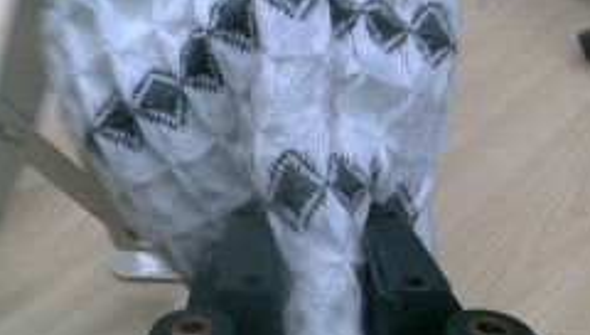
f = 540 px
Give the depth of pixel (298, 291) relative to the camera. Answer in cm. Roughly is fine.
8

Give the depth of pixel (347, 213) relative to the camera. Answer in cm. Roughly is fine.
9

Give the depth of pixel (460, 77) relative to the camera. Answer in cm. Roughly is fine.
34

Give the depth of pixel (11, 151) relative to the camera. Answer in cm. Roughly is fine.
16

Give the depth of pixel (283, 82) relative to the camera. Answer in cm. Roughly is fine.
9

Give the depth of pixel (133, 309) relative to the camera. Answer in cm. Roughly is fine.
22

